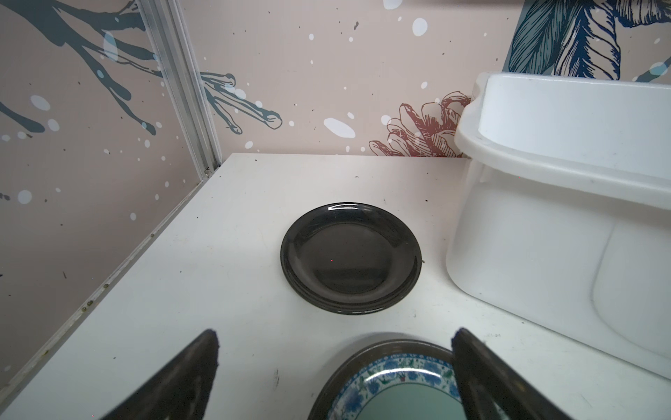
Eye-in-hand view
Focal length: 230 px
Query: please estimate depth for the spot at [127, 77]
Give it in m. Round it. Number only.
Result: 0.32
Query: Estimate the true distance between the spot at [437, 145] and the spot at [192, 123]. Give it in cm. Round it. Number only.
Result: 47
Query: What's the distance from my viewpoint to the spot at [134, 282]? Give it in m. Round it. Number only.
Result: 0.24
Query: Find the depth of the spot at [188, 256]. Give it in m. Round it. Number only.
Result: 0.27
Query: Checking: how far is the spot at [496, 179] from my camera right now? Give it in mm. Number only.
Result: 156
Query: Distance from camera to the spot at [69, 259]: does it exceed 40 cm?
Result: Nope
